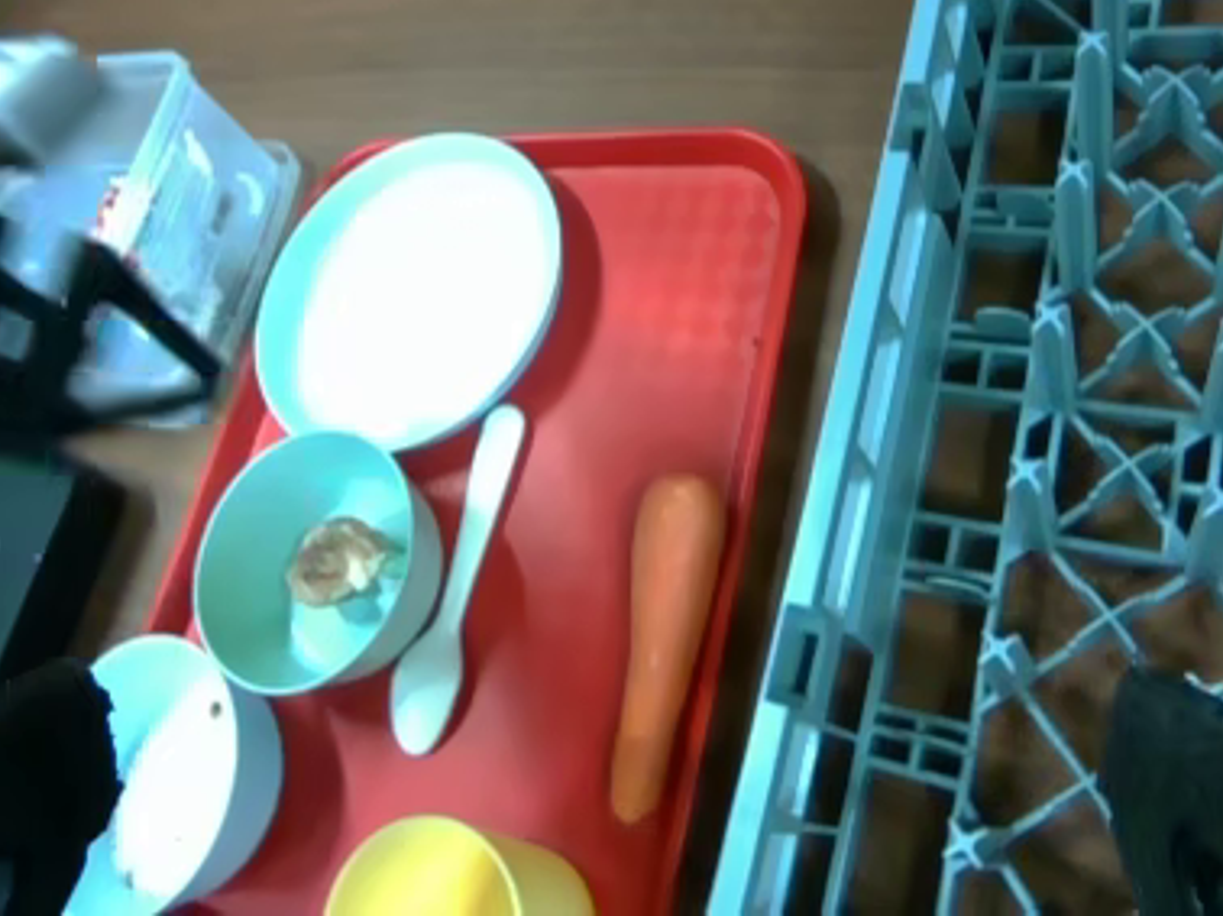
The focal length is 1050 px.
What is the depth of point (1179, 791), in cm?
8.3
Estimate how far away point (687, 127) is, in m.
0.509
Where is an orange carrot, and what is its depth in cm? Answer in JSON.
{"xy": [674, 558], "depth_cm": 40.6}
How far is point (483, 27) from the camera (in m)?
0.630
